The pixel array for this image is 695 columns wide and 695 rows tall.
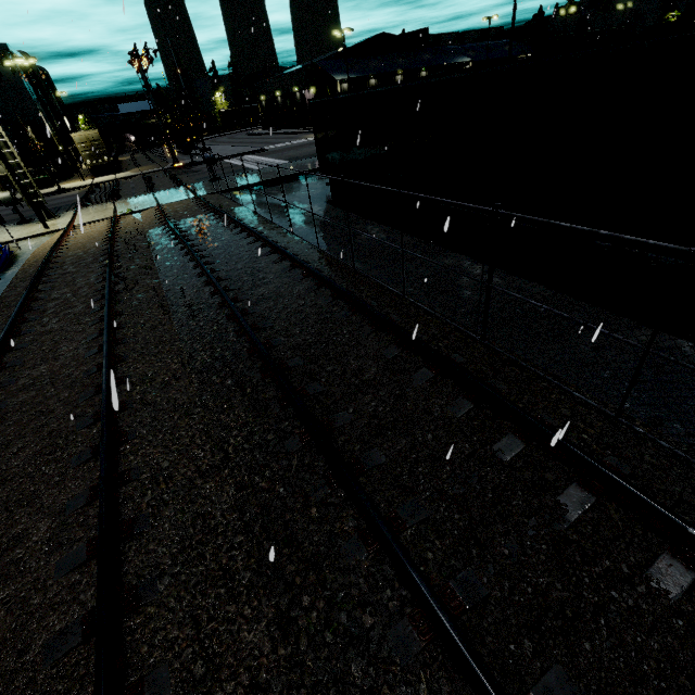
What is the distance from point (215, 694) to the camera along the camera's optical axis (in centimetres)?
259

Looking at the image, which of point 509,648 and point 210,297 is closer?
point 509,648

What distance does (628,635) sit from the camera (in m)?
2.53

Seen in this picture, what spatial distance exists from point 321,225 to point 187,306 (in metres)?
7.16

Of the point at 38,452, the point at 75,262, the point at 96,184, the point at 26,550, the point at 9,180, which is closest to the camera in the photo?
the point at 26,550

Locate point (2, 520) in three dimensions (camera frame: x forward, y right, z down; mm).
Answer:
(4016, -3984, 2002)

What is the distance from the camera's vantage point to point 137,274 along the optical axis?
10.4 metres

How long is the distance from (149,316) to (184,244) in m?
4.93

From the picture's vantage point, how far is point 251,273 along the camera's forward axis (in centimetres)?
920

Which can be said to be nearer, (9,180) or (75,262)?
(75,262)

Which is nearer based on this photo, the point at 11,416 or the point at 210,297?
the point at 11,416

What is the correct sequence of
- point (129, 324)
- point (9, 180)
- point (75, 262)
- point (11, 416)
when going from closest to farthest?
point (11, 416), point (129, 324), point (75, 262), point (9, 180)

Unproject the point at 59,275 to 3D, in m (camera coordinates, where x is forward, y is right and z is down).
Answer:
(11.21, -9.30, -2.33)

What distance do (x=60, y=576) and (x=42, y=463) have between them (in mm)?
1921

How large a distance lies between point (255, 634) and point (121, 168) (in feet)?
176

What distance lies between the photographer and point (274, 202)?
57.6 feet

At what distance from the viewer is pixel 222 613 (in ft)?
9.93

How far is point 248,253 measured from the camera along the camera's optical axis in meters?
10.5

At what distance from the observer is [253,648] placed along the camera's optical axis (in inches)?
111

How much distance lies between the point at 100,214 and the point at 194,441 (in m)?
20.7

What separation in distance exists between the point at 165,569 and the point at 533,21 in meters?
106

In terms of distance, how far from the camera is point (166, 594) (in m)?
3.15

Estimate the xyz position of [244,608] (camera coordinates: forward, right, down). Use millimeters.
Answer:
(3055, -902, 2296)
